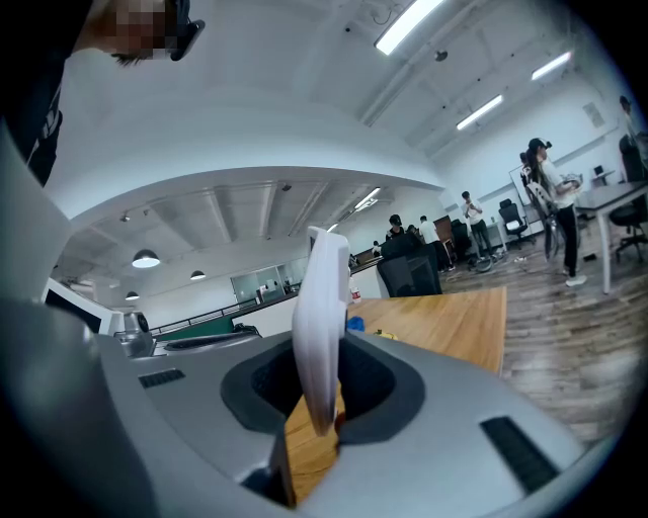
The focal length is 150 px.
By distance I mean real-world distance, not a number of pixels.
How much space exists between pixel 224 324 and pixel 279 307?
36.7 centimetres

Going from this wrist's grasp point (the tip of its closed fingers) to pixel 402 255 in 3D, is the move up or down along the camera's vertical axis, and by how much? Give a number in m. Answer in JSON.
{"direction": "up", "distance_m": 0.064}

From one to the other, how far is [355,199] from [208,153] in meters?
4.34

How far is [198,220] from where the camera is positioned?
3446mm

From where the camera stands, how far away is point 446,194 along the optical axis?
127.03 inches

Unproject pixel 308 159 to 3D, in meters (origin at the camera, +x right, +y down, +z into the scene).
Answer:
(-0.175, -1.004, 1.420)

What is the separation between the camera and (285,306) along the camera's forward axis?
0.96 metres

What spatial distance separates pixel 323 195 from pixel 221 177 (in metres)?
3.54

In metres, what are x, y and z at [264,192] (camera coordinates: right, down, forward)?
(-1.554, -1.648, 3.628)

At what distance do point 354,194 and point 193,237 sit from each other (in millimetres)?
5339

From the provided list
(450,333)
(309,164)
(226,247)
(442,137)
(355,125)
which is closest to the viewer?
(450,333)

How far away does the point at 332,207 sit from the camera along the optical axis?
522.0 centimetres

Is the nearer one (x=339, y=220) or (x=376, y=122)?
(x=376, y=122)

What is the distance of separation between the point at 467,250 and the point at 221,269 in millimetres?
7407

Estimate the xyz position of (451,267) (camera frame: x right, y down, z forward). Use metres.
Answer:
(3.118, 0.270, 3.181)

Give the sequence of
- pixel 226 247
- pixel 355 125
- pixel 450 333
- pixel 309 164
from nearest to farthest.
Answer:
pixel 450 333 < pixel 309 164 < pixel 355 125 < pixel 226 247

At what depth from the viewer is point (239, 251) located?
5.13 meters

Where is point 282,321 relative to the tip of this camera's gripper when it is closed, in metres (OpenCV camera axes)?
(-0.267, 0.365, 0.825)

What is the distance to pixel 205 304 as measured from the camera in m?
4.30

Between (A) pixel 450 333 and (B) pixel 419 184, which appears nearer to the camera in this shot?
(A) pixel 450 333

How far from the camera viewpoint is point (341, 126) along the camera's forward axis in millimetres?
1852

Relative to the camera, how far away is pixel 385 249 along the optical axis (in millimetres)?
1297

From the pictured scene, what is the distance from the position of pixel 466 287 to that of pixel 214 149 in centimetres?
371.5

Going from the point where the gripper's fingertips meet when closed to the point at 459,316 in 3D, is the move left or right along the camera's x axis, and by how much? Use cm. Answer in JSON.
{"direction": "right", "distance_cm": 48.2}

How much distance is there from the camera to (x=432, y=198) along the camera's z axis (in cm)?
354.7

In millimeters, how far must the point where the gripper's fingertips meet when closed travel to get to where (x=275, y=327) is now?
943

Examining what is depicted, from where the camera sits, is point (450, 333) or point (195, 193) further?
point (195, 193)
